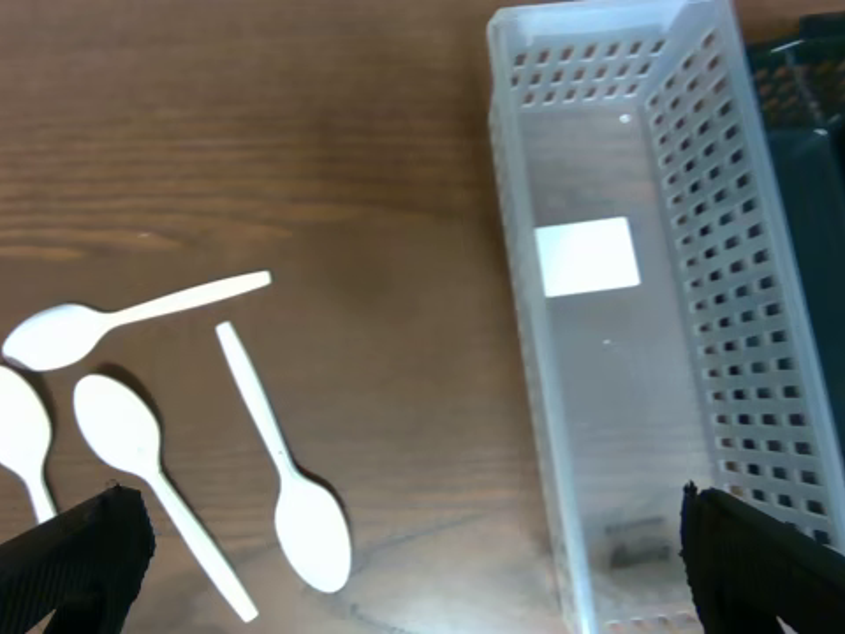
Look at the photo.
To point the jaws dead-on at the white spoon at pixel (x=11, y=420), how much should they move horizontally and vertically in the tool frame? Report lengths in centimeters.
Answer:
23.4 cm to the left, 12.9 cm down
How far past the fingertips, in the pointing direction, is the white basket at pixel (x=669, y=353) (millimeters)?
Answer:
236 mm
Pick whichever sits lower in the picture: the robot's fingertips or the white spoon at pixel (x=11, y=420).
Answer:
the robot's fingertips
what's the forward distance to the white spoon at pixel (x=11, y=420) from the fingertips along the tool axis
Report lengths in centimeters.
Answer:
20.2 cm
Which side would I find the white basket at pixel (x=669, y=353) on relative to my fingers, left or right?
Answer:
right
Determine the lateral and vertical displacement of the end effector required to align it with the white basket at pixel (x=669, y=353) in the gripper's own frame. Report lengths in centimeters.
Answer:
16.1 cm to the right, 10.2 cm down
